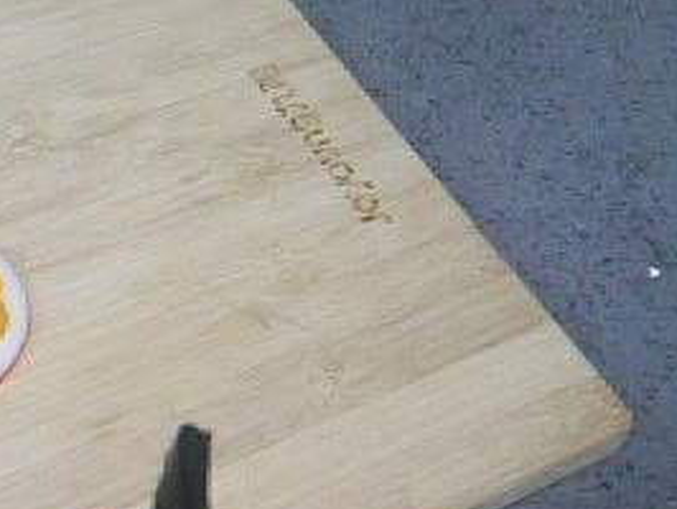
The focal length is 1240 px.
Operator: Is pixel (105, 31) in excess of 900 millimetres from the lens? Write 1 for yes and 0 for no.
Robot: 0
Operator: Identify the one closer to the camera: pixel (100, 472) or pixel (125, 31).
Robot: pixel (100, 472)
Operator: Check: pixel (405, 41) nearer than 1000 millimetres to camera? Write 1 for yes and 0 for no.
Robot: 1
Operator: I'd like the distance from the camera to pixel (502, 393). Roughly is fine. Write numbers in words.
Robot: three hundred thirty-six millimetres
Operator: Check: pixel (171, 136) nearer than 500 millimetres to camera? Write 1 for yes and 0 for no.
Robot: 1
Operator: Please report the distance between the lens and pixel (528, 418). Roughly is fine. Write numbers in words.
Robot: three hundred thirty-two millimetres
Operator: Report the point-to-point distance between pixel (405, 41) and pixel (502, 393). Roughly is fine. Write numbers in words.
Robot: one hundred forty-eight millimetres
